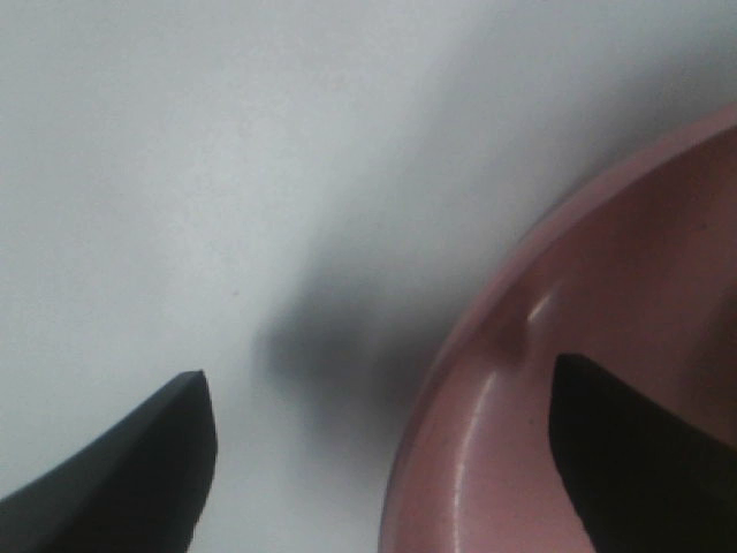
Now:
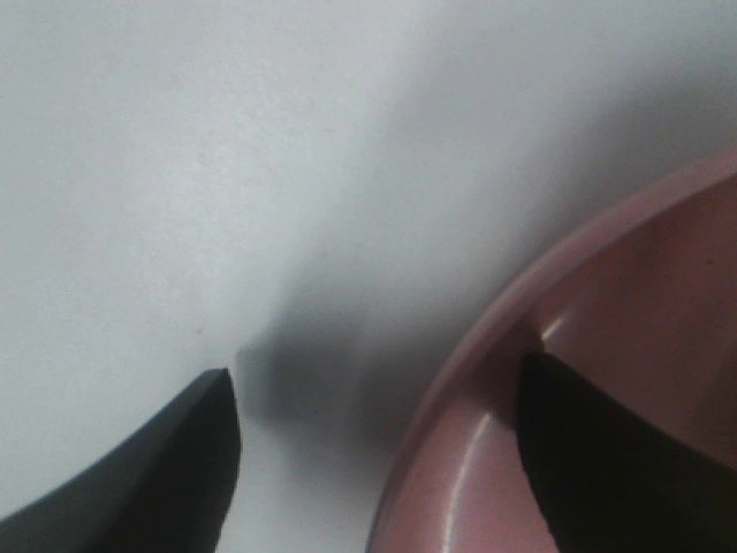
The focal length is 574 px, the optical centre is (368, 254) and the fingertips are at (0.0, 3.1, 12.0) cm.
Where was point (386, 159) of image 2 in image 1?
[407, 132]
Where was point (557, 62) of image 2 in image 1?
[566, 43]
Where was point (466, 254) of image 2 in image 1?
[480, 220]
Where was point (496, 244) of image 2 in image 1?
[508, 211]
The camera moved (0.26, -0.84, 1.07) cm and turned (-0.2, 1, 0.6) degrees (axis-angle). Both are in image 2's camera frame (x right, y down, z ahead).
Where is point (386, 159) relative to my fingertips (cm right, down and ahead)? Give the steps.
In image 1: (407, 132)
Lens distortion: small
With the camera's turn undone = (407, 132) rotated by (0.2, -1, -0.6) degrees = (396, 130)
Parallax in y = 130 - 159 = -29 px
Pixels from centre = 130 - 254 = -124 px
Depth = (focal length × move down - pixels from centre × move ahead) / parallax = (574 × (-0.84) - (-124) × 1.07) / (-29) = (-482.16 - (-132.68)) / (-29) = -349.48 / (-29) = 12.1 cm
Right of the camera = (x - centre x) × depth / focal length = (386 - 368) × 12.1 / 574 = 0.4 cm
Down from the camera = (y - centre y) × depth / focal length = (159 - 254) × 12.1 / 574 = -2.0 cm
Offset = (right, down, depth) - fingertips = (0.4, -2.0, 12.1) - (0.0, 3.1, 12.0) = (0.4, -5.1, 0.1) cm
Would the fingertips close on that exact spot? no
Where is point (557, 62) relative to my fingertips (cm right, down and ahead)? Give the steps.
In image 1: (566, 43)
Lens distortion: small
With the camera's turn undone = (566, 43) rotated by (0.2, -1, -0.6) degrees = (553, 40)
Parallax in y = 40 - 62 = -22 px
Pixels from centre = 40 - 254 = -214 px
Depth = (focal length × move down - pixels from centre × move ahead) / parallax = (574 × (-0.84) - (-214) × 1.07) / (-22) = (-482.16 - (-228.98)) / (-22) = -253.18 / (-22) = 11.5 cm
Right of the camera = (x - centre x) × depth / focal length = (557 - 368) × 11.5 / 574 = 3.8 cm
Down from the camera = (y - centre y) × depth / focal length = (62 - 254) × 11.5 / 574 = -3.8 cm
Offset = (right, down, depth) - fingertips = (3.8, -3.8, 11.5) - (0.0, 3.1, 12.0) = (3.8, -6.9, -0.5) cm
Would the fingertips close on that exact spot? no
